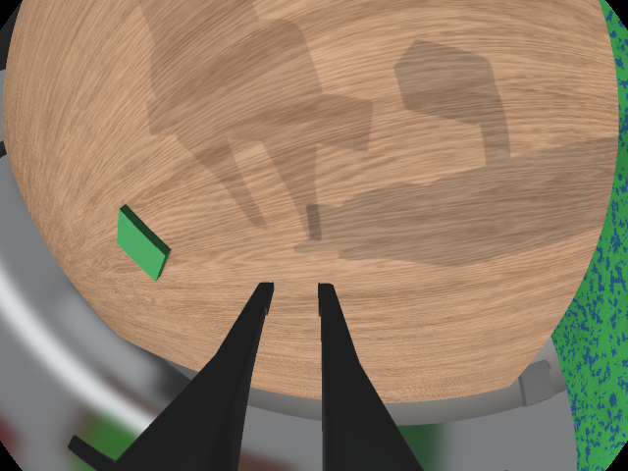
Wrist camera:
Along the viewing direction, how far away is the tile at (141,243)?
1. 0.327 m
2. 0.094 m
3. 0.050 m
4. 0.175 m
4
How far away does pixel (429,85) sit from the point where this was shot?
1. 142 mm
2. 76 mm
2
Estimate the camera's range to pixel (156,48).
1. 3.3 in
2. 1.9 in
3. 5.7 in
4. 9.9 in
1
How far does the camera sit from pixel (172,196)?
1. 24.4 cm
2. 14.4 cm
2
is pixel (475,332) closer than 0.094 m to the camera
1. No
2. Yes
1
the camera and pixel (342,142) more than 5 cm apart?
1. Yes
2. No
1
